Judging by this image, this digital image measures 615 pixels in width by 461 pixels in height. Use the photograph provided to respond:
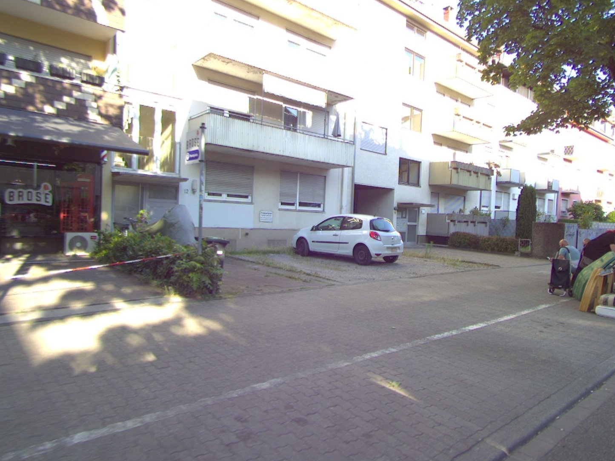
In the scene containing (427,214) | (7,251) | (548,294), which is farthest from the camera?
(427,214)

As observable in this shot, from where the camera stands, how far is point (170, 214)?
991cm

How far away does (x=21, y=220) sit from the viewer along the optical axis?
11803mm

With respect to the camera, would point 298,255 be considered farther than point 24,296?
Yes

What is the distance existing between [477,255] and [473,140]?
1107 centimetres

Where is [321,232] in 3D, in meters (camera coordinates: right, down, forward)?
(0.46, 0.06, 13.91)

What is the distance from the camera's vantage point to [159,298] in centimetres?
673

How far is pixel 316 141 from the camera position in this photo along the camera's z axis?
52.6 ft

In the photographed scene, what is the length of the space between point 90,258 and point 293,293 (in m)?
6.20

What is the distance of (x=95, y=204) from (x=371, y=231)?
8134mm

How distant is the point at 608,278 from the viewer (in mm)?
8120

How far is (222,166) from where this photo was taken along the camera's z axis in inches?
596

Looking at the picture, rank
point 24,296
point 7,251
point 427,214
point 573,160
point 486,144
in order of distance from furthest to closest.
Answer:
1. point 573,160
2. point 486,144
3. point 427,214
4. point 7,251
5. point 24,296

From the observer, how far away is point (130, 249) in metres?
8.92

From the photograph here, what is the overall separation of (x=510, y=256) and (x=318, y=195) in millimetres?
8541

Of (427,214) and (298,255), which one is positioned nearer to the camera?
(298,255)

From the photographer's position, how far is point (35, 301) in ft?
20.2

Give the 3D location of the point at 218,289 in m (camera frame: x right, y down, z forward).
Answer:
(-1.55, 1.00, 7.40)

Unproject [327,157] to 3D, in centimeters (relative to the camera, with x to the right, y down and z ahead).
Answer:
(80, -275, 1647)

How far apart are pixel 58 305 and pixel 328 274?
18.5 feet

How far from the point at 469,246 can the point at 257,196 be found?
37.4 feet

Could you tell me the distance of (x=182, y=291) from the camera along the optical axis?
23.4 feet

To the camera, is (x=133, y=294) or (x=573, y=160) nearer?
(x=133, y=294)
